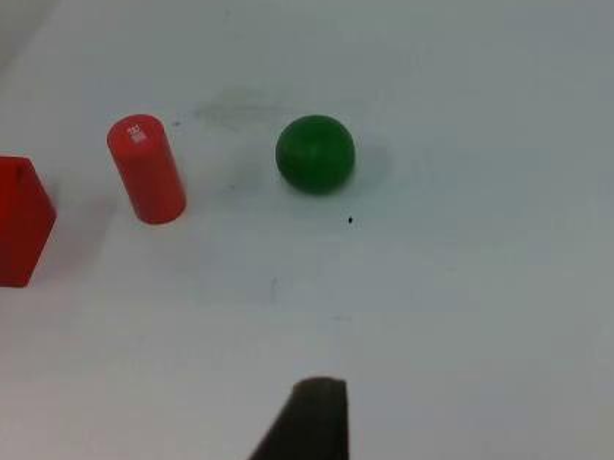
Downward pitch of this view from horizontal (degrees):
52
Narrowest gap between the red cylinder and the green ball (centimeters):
5.2
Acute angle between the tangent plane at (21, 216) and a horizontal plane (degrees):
90
